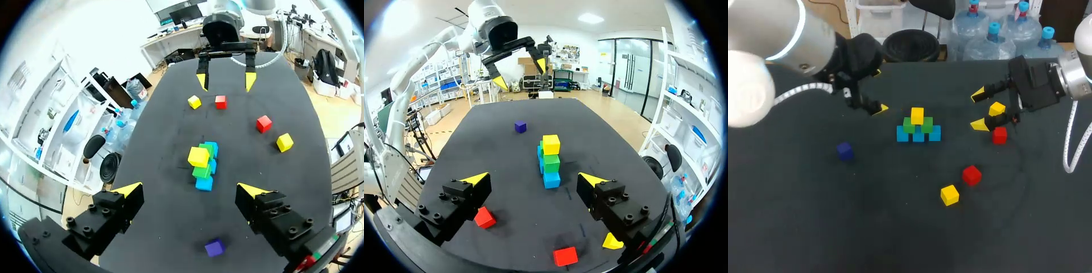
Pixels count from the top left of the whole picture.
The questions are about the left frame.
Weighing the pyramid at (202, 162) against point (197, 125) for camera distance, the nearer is the pyramid at (202, 162).
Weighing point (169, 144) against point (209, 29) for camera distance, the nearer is point (209, 29).
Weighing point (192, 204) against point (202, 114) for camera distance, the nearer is point (192, 204).
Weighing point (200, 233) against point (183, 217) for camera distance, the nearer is point (200, 233).
